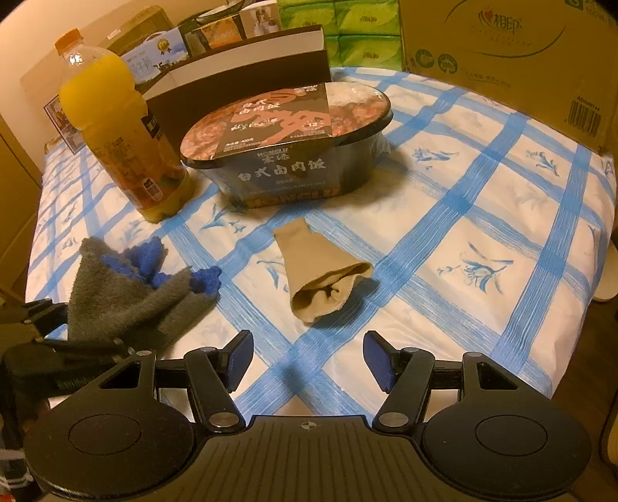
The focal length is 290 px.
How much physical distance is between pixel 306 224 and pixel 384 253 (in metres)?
0.074

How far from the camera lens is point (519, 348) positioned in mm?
166

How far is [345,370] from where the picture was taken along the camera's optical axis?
191 mm

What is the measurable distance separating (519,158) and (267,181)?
307 millimetres

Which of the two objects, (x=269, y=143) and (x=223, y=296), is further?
(x=223, y=296)

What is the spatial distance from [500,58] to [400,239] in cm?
37.5

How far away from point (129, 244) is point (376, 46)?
1.842 feet

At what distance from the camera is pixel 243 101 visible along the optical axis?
0.931ft

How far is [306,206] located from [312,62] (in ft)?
0.600

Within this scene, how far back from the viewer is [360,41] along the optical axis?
44.6 centimetres

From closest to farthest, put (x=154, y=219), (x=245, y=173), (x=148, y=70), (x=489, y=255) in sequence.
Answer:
(x=489, y=255) < (x=245, y=173) < (x=154, y=219) < (x=148, y=70)

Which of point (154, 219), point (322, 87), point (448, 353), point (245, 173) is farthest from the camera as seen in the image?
point (154, 219)

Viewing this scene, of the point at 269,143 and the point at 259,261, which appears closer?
the point at 269,143

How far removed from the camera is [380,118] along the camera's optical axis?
0.705 ft

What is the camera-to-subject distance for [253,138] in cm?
22.4

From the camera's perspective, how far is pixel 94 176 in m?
0.483

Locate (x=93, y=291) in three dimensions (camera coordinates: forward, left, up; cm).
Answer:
(20.6, 19.4, -2.3)

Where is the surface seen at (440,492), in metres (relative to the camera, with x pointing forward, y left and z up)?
(0.037, -0.024, -0.042)

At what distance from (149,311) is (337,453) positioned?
221mm

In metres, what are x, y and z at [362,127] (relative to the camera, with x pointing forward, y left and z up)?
(0.209, -0.042, 0.111)

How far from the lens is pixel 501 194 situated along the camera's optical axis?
9.75 inches

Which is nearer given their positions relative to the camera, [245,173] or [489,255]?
[489,255]

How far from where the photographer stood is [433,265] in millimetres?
223
